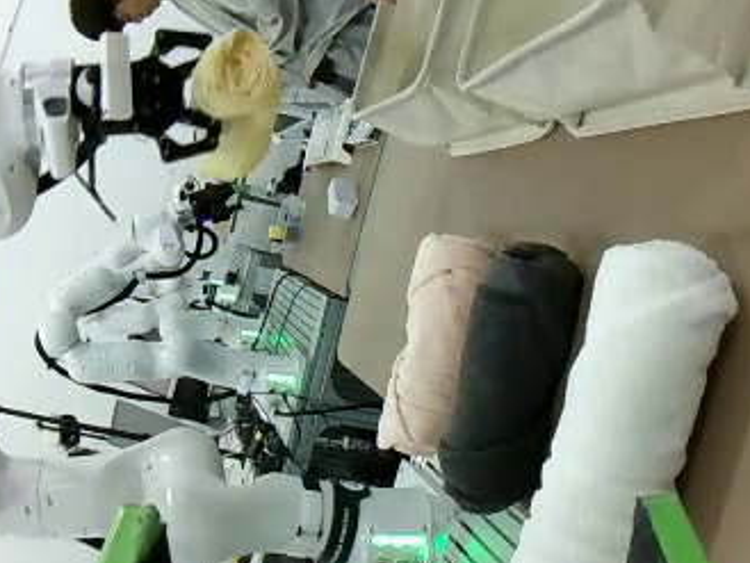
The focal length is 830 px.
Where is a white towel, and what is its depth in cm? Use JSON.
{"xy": [666, 304], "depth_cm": 42.7}
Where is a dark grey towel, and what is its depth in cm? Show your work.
Location: (530, 297)
Opposite edges: (479, 510), (541, 244)
Size in pixels = √((541 - 479)² + (510 - 244)²) = 273 px
Real size ≈ 20.8 cm
Distance = focal length × real size / size in pixels = 830 × 20.8 / 273 = 63.2 cm
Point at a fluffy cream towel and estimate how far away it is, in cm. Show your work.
Location: (452, 263)
Opposite edges: (403, 450), (459, 238)
Size in pixels = √((459 - 403)² + (450 - 238)²) = 219 px
Real size ≈ 20.5 cm
Distance = focal length × real size / size in pixels = 830 × 20.5 / 219 = 77.7 cm
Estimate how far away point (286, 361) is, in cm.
231.0
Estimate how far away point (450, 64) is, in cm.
69.9
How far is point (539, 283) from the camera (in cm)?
60.0
